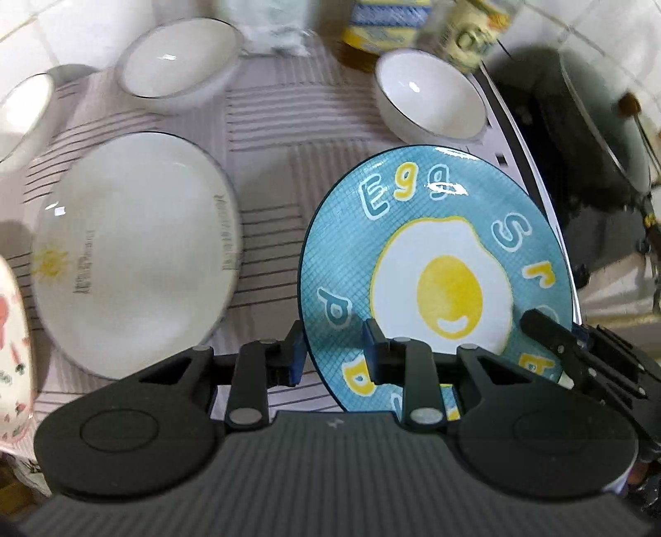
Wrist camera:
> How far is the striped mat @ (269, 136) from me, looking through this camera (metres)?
approx. 0.276 m
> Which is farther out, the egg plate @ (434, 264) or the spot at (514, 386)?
the egg plate @ (434, 264)
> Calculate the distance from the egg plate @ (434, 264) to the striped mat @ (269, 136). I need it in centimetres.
approx. 19.6 cm
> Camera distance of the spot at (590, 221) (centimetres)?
approx. 39.4 cm
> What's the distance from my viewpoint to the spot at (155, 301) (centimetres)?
approx. 20.7 cm
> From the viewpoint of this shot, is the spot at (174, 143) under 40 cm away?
yes
